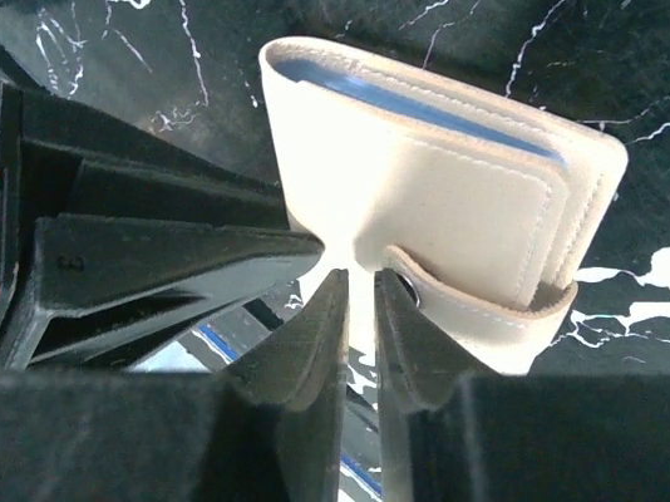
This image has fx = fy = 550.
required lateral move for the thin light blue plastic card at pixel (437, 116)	Right
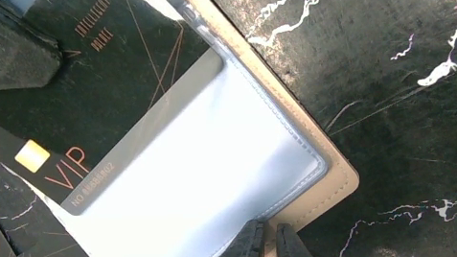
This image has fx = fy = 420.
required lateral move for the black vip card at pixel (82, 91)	Left
